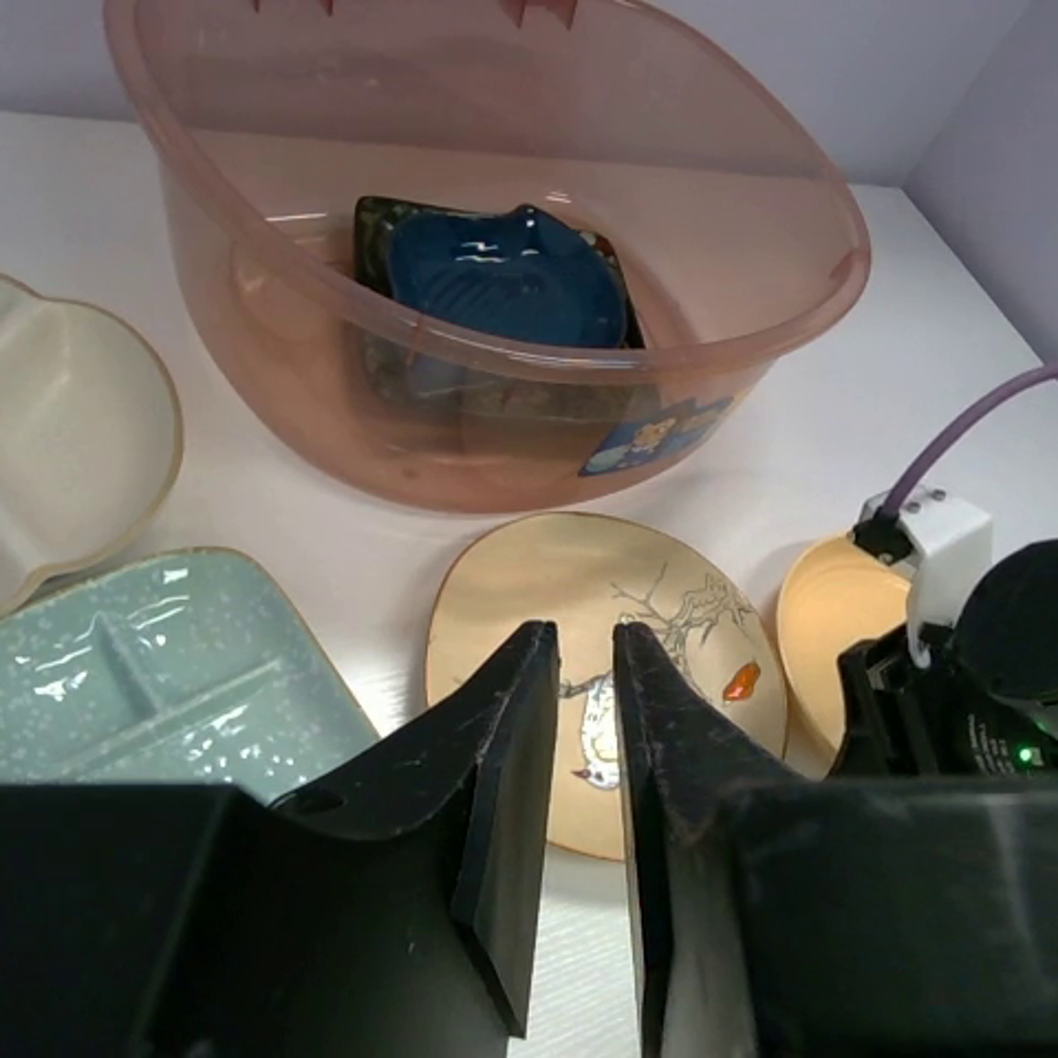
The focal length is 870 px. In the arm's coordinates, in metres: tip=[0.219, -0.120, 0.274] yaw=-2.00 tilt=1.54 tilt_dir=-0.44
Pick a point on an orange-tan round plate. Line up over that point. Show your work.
Orange-tan round plate: at (587, 574)
Where the gripper would land: (374, 954)
Error right in the picture ≈ 0.086 m
Error up in the picture ≈ 0.206 m
Picture right, in the arm's axes = (cos(yaw), sin(yaw)) = (cos(-2.00), sin(-2.00)) = (-0.416, -0.909)
Picture up, in the arm's axes = (-sin(yaw), cos(yaw)) = (0.909, -0.416)
Move = error right × picture right + error up × picture up = 0.086 × (-0.416, -0.909) + 0.206 × (0.909, -0.416) = (0.151, -0.164) m
New position = tip + move = (0.219, -0.120) + (0.151, -0.164) = (0.370, -0.284) m
Length of the move = √(0.151² + (-0.164)²) = 0.223 m
Lined up to begin with (within 0.02 m)? 0.223 ≥ 0.02, so no
